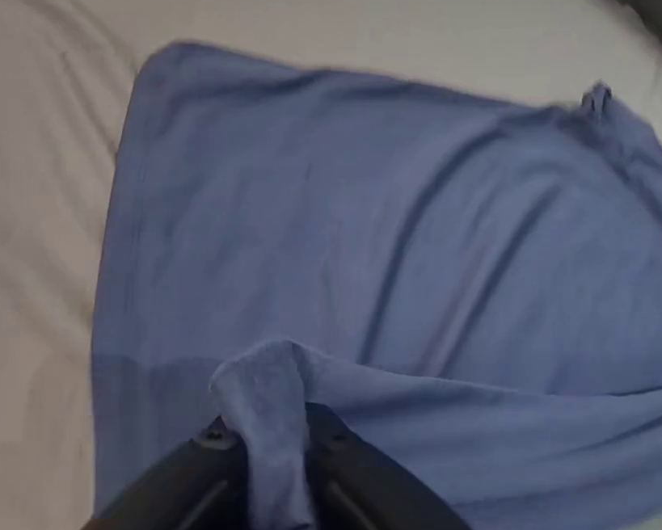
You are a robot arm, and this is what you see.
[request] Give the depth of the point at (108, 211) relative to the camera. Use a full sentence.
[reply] In this image, the depth of the point at (108, 211) is roughly 0.247m.
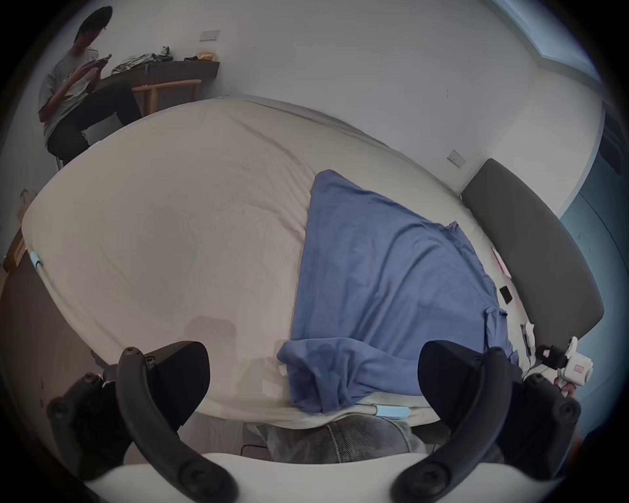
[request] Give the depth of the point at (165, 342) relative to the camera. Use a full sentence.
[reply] In this image, the depth of the point at (165, 342) is roughly 0.126m.
